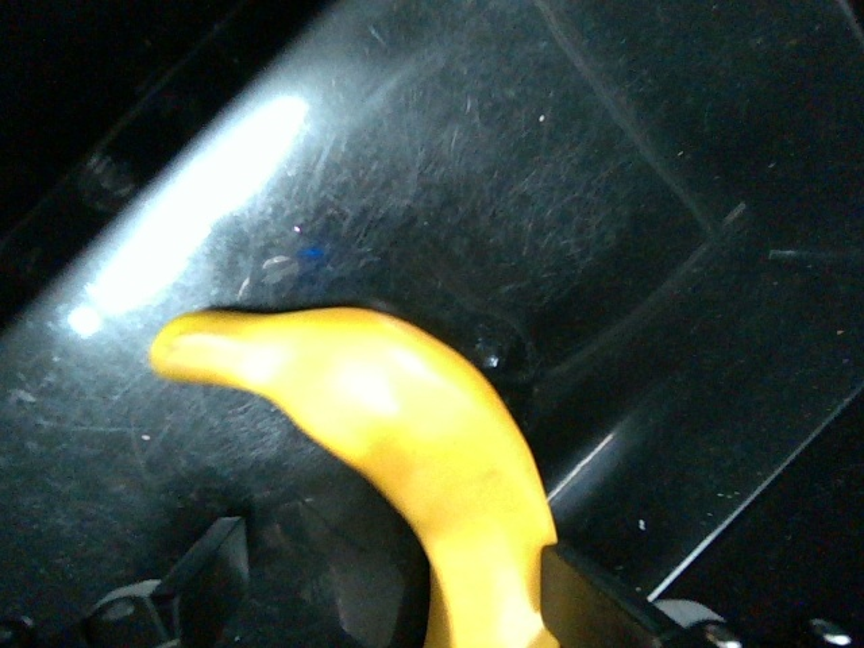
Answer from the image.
displacement to the yellow banana at (407, 432), fingertip origin, gripper axes
Answer in a sentence.
Answer:
I can touch the yellow banana at (407, 432) with my fingertips by moving 3 millimetres right, 41 millimetres up and 35 millimetres back.
